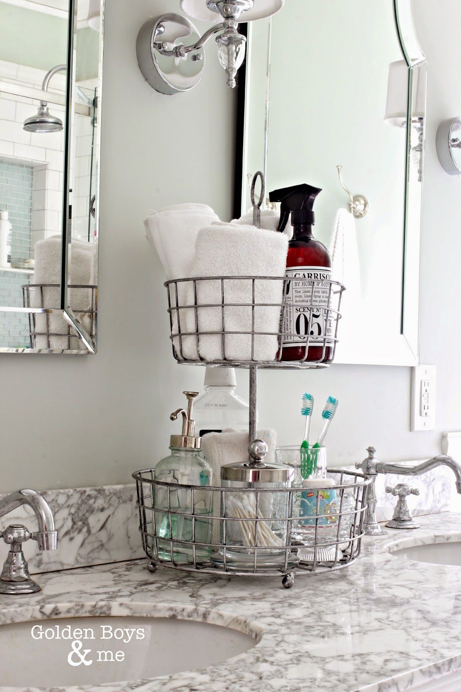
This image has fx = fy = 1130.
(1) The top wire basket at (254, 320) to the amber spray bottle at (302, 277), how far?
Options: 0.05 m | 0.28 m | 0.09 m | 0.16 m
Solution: 0.09 m
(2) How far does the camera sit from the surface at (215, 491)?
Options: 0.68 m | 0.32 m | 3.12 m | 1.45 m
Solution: 1.45 m
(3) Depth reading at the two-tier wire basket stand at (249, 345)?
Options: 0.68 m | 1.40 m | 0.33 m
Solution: 1.40 m
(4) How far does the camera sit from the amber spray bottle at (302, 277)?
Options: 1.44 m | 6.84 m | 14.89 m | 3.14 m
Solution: 1.44 m
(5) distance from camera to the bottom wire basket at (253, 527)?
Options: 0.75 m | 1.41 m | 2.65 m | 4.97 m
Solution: 1.41 m
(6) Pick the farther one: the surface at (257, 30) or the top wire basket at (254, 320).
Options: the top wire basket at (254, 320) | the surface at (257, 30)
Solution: the surface at (257, 30)
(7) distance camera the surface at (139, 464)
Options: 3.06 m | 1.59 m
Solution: 1.59 m
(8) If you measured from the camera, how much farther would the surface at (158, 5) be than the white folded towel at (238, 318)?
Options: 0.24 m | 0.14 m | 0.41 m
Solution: 0.24 m
